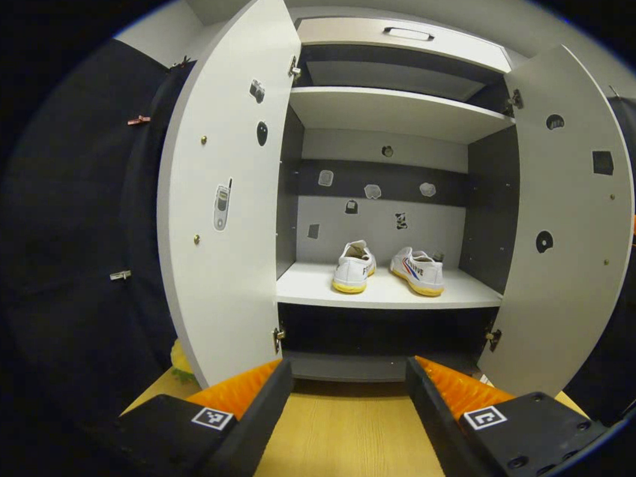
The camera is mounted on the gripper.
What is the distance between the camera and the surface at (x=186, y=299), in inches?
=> It's 7.2 inches away.
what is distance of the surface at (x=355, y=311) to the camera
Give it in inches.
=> Somewhere near 26.4 inches.
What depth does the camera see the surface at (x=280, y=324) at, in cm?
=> Depth: 46.1 centimetres.
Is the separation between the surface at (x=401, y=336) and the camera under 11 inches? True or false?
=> False
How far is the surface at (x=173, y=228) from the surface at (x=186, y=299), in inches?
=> Roughly 2.8 inches in a straight line.
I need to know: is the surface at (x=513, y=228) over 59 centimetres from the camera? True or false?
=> False
